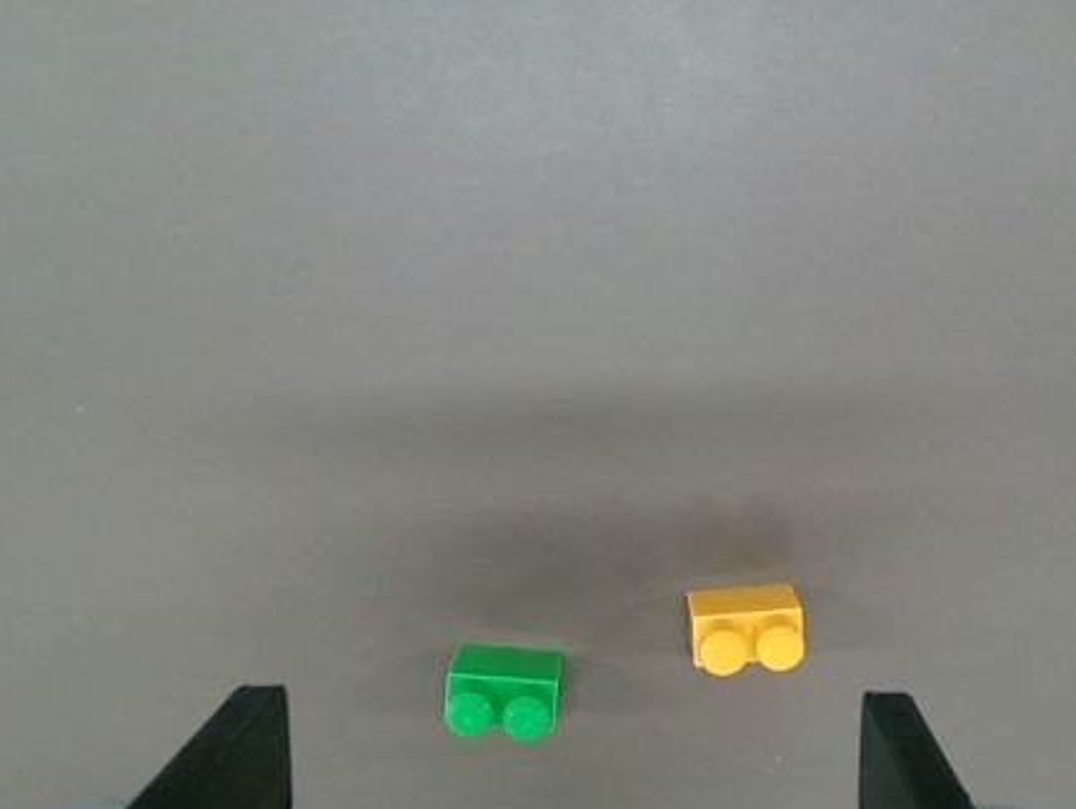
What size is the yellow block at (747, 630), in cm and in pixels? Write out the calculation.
Physical size ≈ 6.4 cm
Opposite edges: (689, 635), (803, 626)
Size in pixels = √((803 - 689)² + (635 - 626)²) = 114 px
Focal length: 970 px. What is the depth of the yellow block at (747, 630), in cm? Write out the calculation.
Distance = focal length · physical size / size in pixels = 970 · 6.4 / 114 = 54.5 cm
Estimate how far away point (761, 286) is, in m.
0.55
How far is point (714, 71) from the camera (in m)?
0.53
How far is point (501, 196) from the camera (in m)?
0.54
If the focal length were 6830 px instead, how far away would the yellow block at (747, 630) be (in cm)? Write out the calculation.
Distance = focal length · physical size / size in pixels = 6830 · 6.4 / 114 = 383.4 cm
